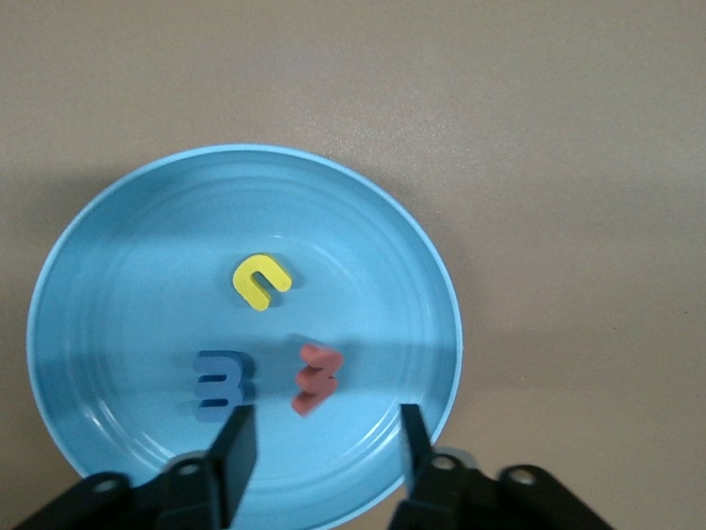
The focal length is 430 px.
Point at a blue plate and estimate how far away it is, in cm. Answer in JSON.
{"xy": [136, 295], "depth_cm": 20.2}
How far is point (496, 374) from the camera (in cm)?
23.6
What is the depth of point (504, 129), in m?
0.211
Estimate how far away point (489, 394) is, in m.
0.238
